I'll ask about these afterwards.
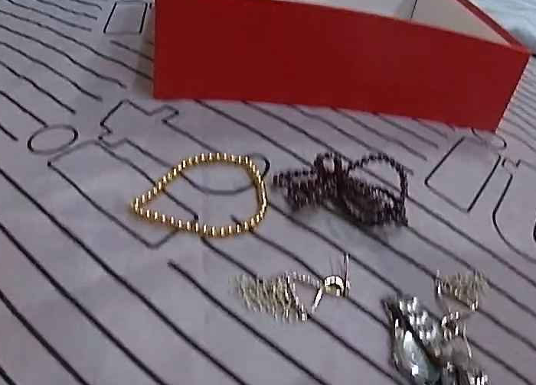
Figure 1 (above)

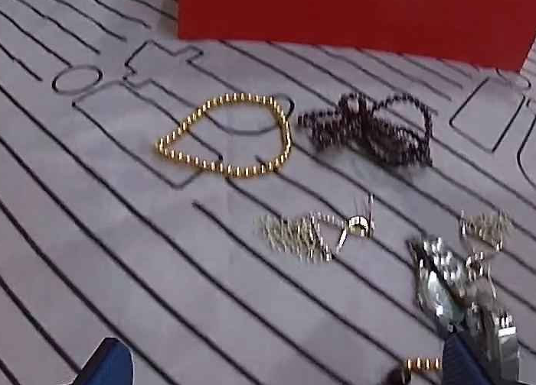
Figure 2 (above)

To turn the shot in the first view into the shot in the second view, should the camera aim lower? yes
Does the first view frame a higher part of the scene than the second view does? yes
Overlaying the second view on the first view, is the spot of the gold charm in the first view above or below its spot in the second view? below
